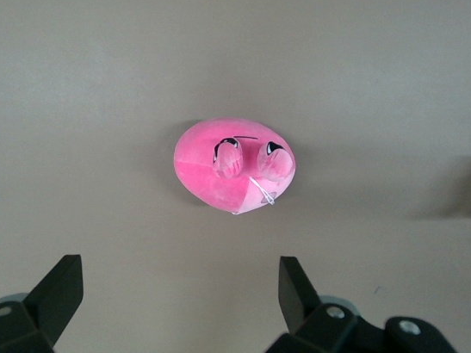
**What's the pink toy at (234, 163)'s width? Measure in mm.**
172 millimetres

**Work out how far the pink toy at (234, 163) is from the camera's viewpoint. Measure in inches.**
17.5 inches

